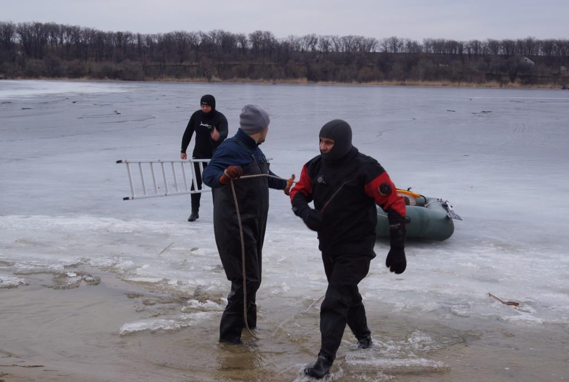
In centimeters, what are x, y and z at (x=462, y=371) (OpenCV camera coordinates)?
(120, 122, 411)

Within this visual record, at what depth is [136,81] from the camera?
7212 centimetres

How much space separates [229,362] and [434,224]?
3508 millimetres

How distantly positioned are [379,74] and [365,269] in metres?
78.4

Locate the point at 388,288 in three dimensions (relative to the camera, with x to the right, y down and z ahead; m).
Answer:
(0.98, 0.92, 5.75)

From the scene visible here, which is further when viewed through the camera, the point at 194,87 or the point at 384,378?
the point at 194,87

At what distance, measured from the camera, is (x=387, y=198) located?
387 cm

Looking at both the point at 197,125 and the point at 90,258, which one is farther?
the point at 197,125

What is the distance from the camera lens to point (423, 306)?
5293 millimetres

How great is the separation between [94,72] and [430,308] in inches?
3055

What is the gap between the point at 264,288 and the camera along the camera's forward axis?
573 centimetres

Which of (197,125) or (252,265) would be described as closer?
(252,265)

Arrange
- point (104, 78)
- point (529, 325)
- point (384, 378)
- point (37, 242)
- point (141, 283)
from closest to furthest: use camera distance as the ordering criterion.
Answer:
1. point (384, 378)
2. point (529, 325)
3. point (141, 283)
4. point (37, 242)
5. point (104, 78)

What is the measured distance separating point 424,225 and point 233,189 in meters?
3.28

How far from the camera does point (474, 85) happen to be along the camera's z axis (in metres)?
66.6

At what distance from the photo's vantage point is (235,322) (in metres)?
4.48

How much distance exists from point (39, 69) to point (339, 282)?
81.3 meters

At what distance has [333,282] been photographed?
4.00 metres

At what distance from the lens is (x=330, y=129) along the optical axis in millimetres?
3922

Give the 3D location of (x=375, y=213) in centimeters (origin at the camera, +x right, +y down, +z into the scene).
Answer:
(60, 15, 403)

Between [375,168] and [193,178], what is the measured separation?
15.3ft

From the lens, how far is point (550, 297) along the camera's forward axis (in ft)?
18.1

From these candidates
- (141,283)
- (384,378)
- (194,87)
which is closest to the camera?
(384,378)
